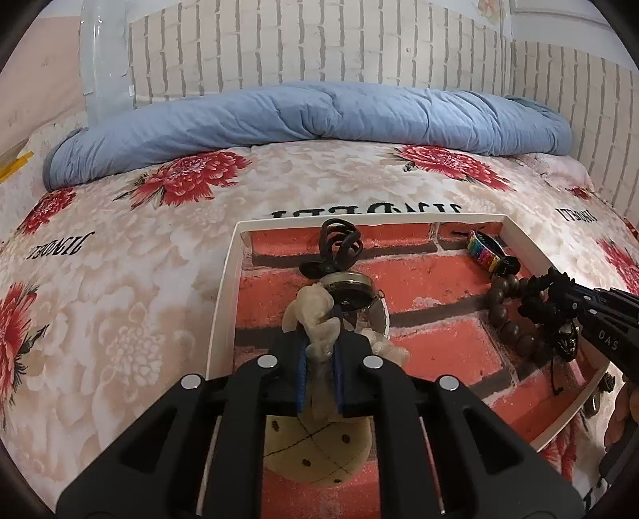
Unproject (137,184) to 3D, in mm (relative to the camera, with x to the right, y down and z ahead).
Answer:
(-391, -151, 410)

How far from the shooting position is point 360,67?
0.77m

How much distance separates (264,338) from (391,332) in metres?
0.09

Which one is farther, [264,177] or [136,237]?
[264,177]

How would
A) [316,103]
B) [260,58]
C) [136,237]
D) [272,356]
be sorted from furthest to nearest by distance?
[260,58] > [316,103] > [136,237] > [272,356]

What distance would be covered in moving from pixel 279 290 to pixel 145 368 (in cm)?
12.8

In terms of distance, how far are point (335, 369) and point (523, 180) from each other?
0.71m

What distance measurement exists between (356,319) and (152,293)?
0.18 meters

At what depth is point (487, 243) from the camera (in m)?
0.22

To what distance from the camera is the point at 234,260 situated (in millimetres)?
194

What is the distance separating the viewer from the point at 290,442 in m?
0.08

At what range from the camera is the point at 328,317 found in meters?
0.11

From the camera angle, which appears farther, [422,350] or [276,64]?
[276,64]

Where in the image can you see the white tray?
[224, 304]

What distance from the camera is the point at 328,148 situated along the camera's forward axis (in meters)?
0.51

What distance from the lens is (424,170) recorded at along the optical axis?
427 millimetres

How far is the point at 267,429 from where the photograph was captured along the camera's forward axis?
8.3 centimetres

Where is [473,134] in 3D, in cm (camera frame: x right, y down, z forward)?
(44.0, -34.2, 54.2)

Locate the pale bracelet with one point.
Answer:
(385, 347)
